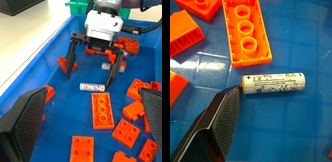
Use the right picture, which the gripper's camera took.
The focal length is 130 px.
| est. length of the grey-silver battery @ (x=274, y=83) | 4.8 centimetres |
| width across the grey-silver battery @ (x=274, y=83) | 1.3 centimetres |
